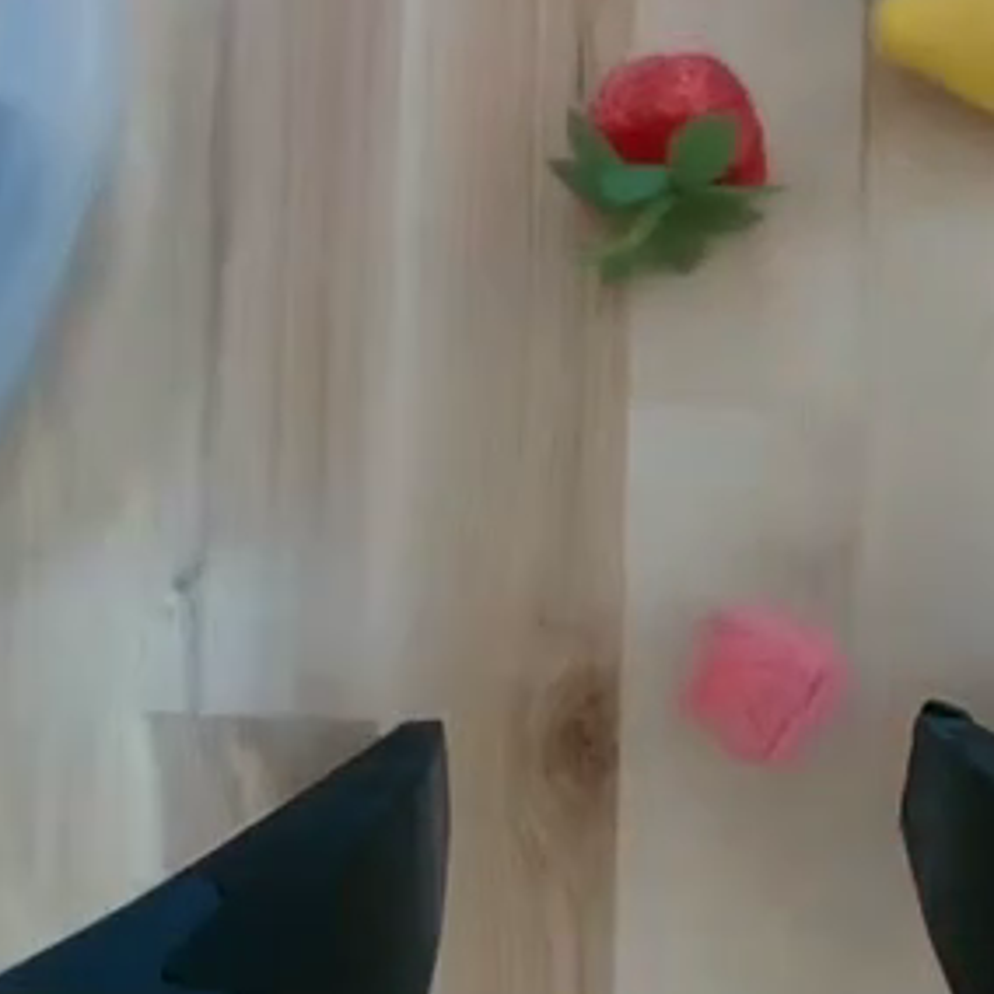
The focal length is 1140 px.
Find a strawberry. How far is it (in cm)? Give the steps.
Position in the image: (666, 169)
Edges: (623, 68), (706, 254)
Apparent size = sqrt((706 - 623)^2 + (254 - 68)^2) = 204 px
Real size: about 3.6 cm
Distance from the camera = focal length * real size / apparent size = 1140 * 3.6 / 204 = 20.1 cm
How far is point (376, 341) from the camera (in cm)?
20.8
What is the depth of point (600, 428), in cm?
20.9
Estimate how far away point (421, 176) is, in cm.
21.0
